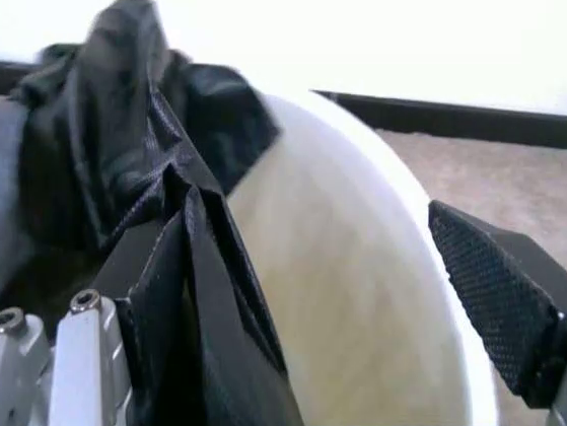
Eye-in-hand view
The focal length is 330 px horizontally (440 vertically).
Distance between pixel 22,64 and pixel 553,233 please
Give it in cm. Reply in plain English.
~90.2 centimetres
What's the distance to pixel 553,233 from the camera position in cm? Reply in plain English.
The depth is 53.5 centimetres.
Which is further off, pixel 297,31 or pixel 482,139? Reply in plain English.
Pixel 482,139, it's more distant.
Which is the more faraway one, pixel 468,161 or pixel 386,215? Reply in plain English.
Pixel 468,161 is more distant.
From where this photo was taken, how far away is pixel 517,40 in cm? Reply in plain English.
About 48.6 centimetres from the camera.
